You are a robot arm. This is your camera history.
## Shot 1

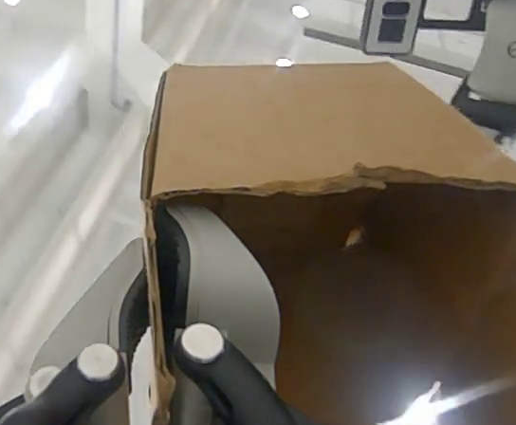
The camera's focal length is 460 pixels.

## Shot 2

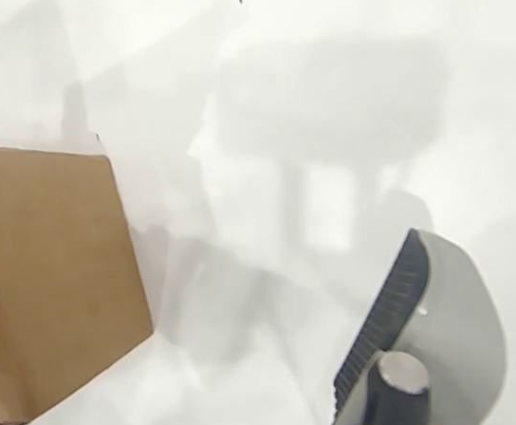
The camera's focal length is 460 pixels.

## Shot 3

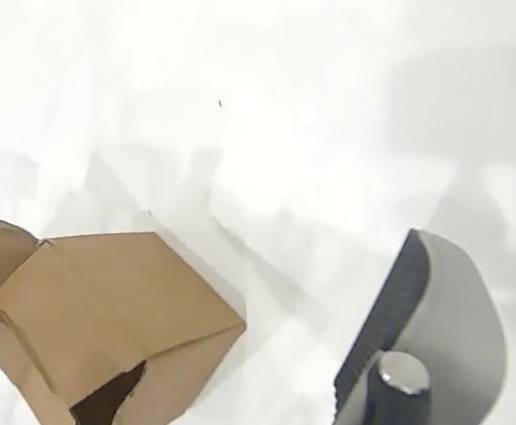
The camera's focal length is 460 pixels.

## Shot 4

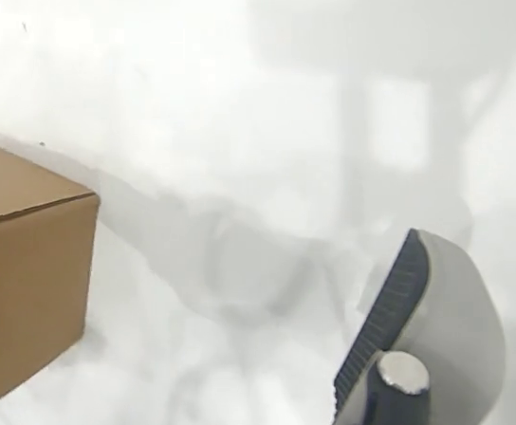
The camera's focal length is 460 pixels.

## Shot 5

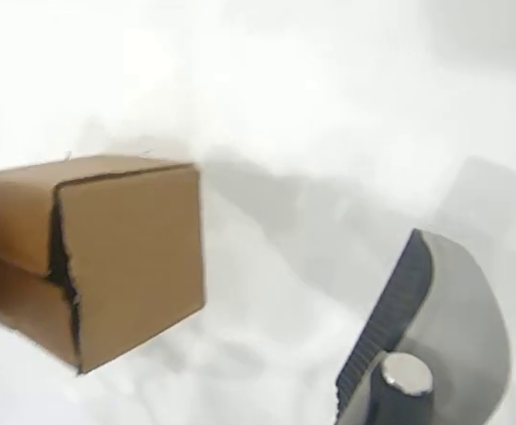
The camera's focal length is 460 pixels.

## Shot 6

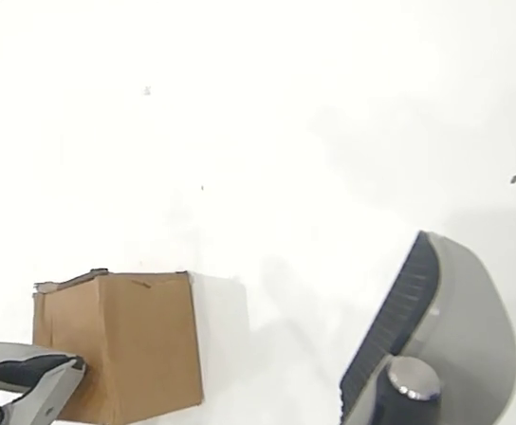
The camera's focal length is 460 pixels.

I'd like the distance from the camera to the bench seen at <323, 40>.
0.29 m.

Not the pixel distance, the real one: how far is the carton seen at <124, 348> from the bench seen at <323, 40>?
0.21 m.

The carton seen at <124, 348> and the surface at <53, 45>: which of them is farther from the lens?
The surface at <53, 45>.

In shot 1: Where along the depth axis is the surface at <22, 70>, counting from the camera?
4.77 m.

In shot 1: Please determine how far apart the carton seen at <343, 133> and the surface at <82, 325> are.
0.08 m.

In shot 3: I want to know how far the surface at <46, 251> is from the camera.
0.20 m.

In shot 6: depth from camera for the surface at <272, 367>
0.27 m.

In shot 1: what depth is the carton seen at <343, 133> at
0.13 m.

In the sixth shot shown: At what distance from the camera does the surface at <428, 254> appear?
0.10 m.

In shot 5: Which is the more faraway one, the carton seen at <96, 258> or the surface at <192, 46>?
The surface at <192, 46>.

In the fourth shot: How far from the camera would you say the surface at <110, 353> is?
0.19 m.

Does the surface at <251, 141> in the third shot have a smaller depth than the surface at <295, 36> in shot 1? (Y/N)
Y.

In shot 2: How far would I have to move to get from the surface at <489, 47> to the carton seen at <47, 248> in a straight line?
0.14 m.

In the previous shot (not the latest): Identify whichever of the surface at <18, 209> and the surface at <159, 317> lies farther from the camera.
The surface at <159, 317>.

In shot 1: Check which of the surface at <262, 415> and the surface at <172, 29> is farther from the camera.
The surface at <172, 29>.

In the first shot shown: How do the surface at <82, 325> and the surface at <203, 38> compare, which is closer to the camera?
The surface at <82, 325>.

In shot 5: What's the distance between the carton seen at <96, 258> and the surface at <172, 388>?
0.13 m.

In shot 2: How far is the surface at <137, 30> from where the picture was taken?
0.18 m.

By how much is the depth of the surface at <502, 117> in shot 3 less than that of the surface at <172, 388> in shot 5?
0.08 m.

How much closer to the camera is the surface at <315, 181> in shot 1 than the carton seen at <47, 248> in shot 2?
0.03 m.

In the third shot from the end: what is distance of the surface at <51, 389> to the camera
0.21 m.

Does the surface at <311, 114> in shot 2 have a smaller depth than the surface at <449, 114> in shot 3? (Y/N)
Y.

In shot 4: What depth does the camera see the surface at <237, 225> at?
0.16 m.

